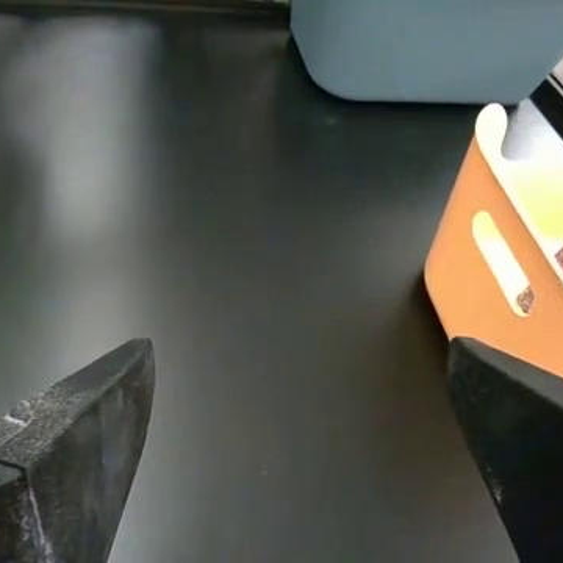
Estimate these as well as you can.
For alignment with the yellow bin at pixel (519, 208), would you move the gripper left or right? right
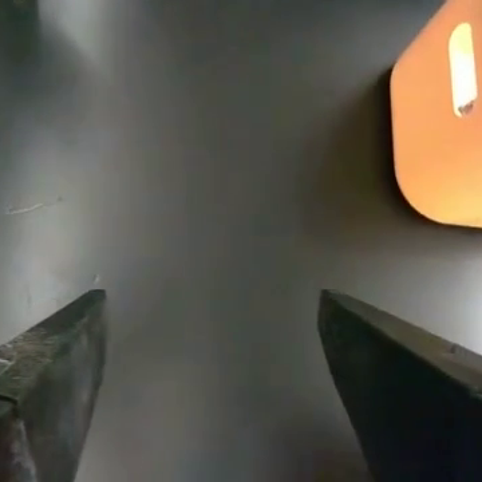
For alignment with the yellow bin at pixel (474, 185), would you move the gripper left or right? right
